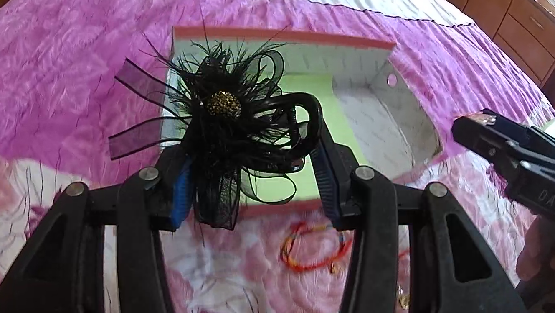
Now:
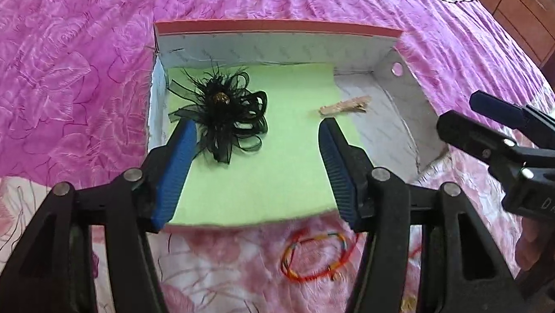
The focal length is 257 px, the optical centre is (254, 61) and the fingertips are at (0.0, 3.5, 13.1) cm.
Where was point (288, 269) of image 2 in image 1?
[288, 258]
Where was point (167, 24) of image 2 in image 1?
[184, 31]
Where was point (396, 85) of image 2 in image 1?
[391, 94]
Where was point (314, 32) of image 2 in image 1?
[314, 43]
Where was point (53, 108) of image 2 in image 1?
[69, 101]
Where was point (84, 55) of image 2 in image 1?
[102, 57]
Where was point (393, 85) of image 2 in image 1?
[388, 95]
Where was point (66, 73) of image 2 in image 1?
[84, 71]
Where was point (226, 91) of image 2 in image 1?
[234, 93]
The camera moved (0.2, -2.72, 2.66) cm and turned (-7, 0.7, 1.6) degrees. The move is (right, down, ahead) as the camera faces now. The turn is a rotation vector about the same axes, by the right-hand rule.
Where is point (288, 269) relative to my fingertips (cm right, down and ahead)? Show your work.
Match in image 1: (288, 258)
Lens distortion: too large to triangulate
Depth by eye ≈ 15.3 cm
Right of the camera ≈ 2.7 cm
Down from the camera ≈ 16.5 cm
From the fingertips = (right, down, depth) - fingertips = (2.7, 16.5, 15.3) - (0.0, 3.5, 13.1) = (2.7, 13.0, 2.2) cm
Would closing now pinch that exact spot? no
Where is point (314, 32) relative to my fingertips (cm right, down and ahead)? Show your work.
Match in image 1: (314, 43)
Lens distortion: small
Without the rotation = (314, 43) rotated by (7, -0.7, -1.6) degrees = (311, 9)
Disparity in y = 9 - 32 = -23 px
Pixels from centre = 9 - 61 = -52 px
Depth = (focal length × move down - pixels from centre × move ahead) / disparity = (257 × (-2.72) - (-52) × 2.66) / (-23) = (-699.04 - (-138.32)) / (-23) = -560.72 / (-23) = 24.4 cm
Right of the camera = (x - centre x) × depth / focal length = (314 - 254) × 24.4 / 257 = 5.7 cm
Down from the camera = (y - centre y) × depth / focal length = (32 - 61) × 24.4 / 257 = -2.8 cm
From the fingertips = (right, down, depth) - fingertips = (5.7, -2.8, 24.4) - (0.0, 3.5, 13.1) = (5.7, -6.3, 11.3) cm
Would closing now pinch that exact spot? no
